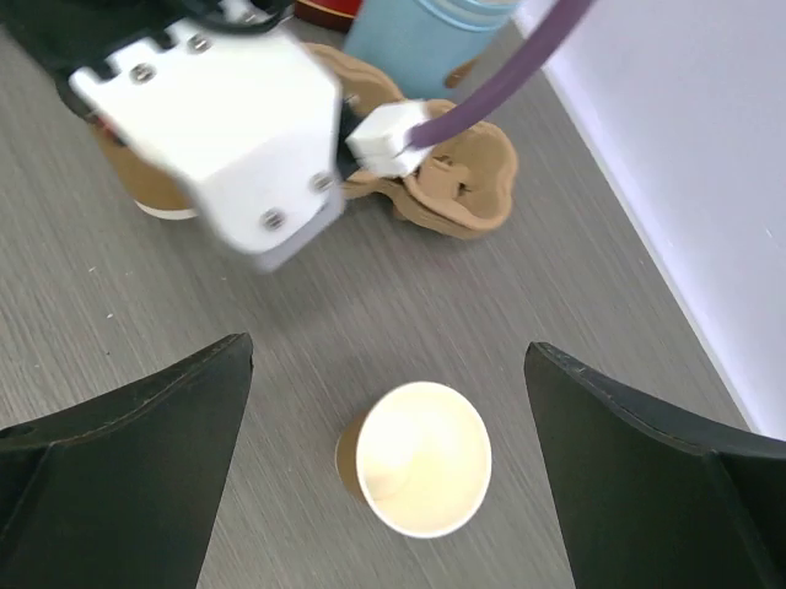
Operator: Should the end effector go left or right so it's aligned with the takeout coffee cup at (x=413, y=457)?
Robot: right
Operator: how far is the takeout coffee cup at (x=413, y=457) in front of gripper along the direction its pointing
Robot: 5.8 centimetres
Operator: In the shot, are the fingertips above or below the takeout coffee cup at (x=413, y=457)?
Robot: above
